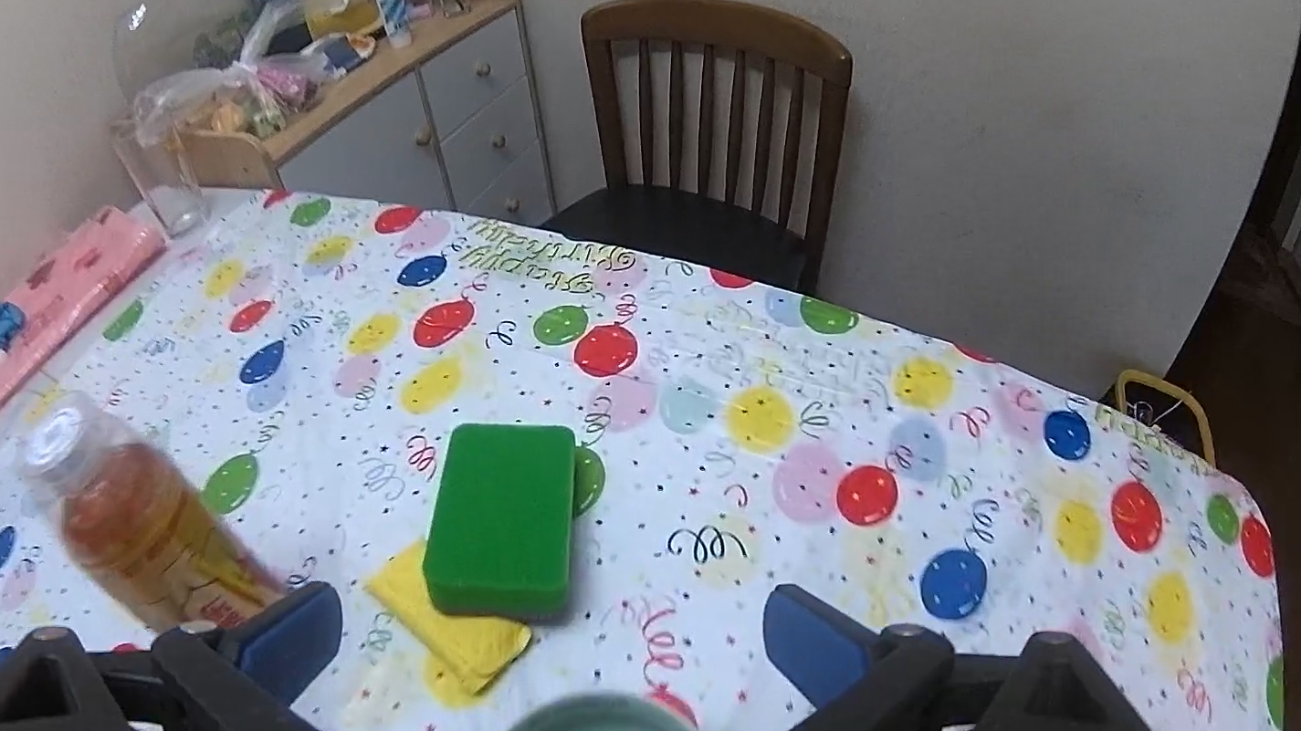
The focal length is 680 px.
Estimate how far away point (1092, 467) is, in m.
0.335
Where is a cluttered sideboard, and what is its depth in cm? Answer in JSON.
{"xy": [431, 124], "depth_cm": 91.9}
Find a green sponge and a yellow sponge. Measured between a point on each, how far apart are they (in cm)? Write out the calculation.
Green sponge: at (497, 557), depth ≈ 31.5 cm
Yellow sponge: at (477, 647), depth ≈ 31.7 cm
Offset in the image plane ≈ 4.7 cm
Depth offset = 31.7 − 31.5 = 0.2 cm
Total distance = √(offset in the image plane² + depth offset²) = √(4.7² + 0.2²) = 4.7 cm
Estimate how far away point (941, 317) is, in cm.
109.8
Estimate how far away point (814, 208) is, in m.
0.965
